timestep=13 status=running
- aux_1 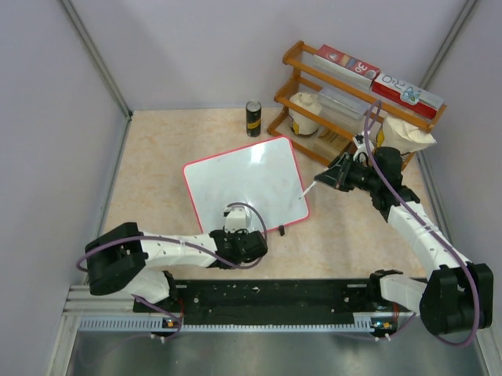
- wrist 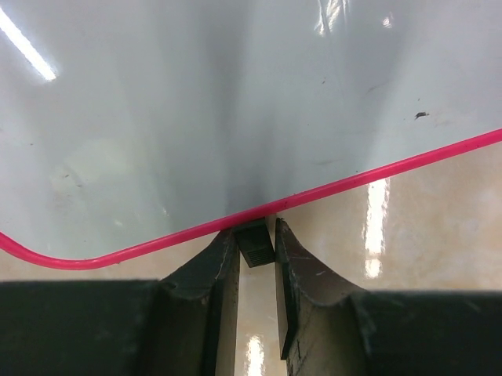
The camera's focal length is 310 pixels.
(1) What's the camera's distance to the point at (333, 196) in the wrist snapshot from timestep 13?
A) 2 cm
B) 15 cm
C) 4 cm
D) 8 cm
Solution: B
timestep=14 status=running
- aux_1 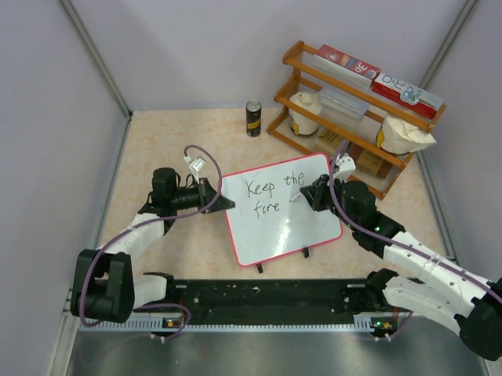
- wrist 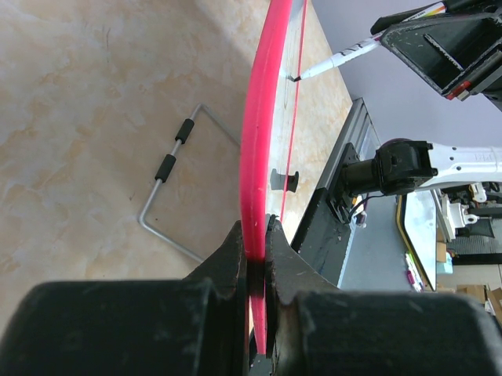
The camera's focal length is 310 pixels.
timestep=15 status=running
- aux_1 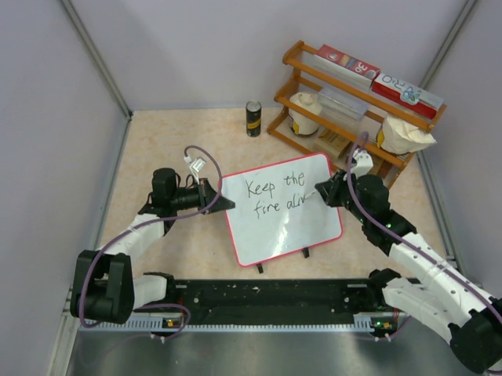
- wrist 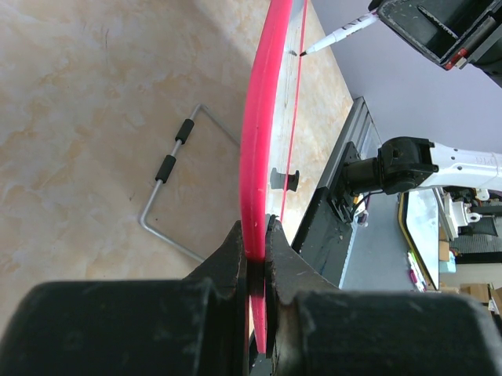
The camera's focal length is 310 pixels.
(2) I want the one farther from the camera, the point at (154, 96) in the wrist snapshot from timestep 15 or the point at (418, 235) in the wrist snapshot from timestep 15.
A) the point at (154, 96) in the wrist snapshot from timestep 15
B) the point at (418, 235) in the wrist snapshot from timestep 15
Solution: B
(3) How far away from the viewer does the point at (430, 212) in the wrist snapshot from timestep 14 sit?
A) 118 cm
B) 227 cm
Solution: A
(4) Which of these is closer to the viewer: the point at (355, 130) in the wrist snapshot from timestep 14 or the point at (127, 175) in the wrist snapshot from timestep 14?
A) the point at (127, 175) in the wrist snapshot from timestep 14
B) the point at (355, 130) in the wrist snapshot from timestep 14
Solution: A
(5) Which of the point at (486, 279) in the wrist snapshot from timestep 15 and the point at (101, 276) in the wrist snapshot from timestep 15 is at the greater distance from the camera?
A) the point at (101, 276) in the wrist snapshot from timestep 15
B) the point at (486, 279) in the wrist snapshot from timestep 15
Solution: B
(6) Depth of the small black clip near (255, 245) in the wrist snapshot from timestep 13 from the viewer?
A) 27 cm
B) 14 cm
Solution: B
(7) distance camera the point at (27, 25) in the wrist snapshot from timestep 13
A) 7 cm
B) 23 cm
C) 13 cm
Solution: C
